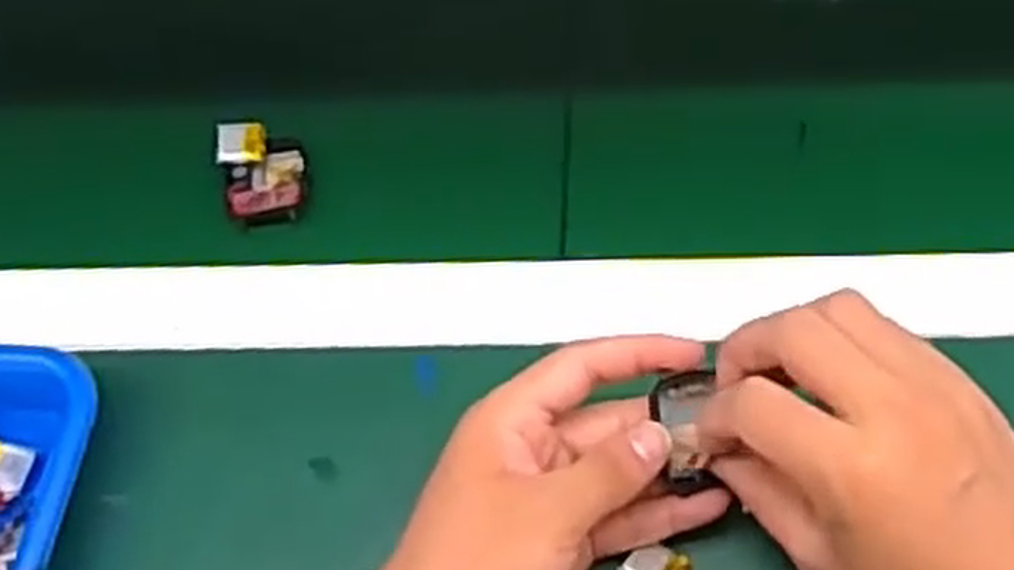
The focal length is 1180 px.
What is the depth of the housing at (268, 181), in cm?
54.8
